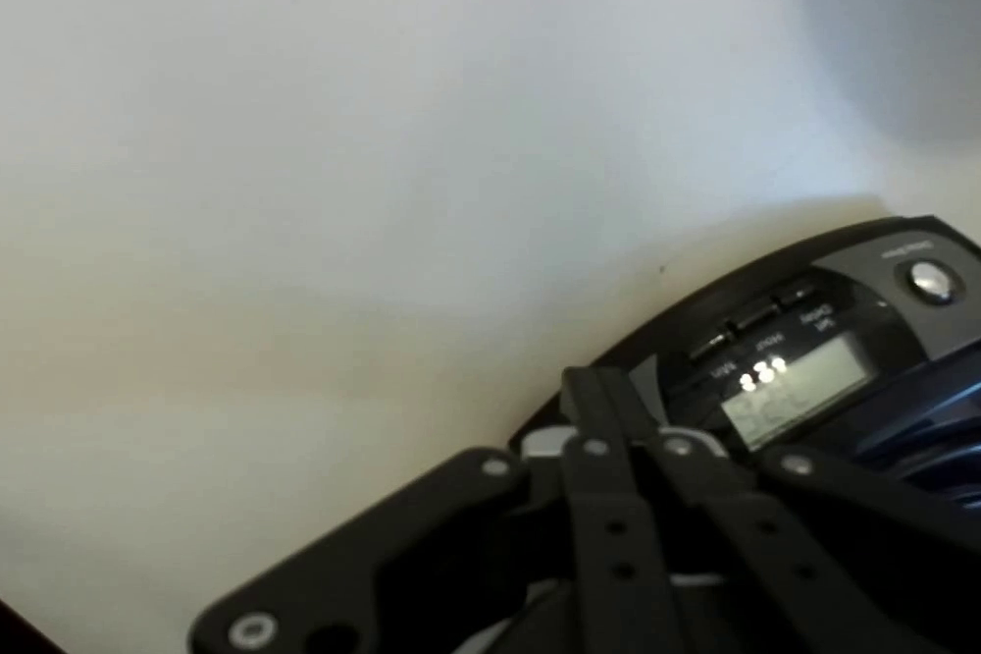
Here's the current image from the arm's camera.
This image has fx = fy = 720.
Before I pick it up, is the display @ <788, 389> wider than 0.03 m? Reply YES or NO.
NO
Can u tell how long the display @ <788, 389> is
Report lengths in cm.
It's 3.4 cm long.
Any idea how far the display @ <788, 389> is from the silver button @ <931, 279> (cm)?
Straight line: 4.8 cm.
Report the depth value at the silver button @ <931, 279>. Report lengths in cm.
Close to 17.8 cm.
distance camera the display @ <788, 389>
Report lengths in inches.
Approximately 6.7 in.
